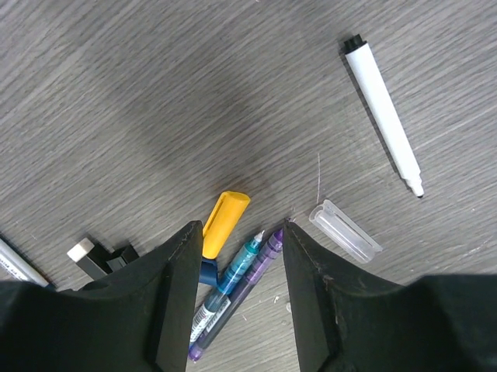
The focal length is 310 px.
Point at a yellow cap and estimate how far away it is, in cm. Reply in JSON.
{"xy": [231, 203], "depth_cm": 15.6}
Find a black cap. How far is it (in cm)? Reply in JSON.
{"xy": [354, 43], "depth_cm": 12.8}
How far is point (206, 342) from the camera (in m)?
0.195
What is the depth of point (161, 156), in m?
0.159
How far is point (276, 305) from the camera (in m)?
0.190
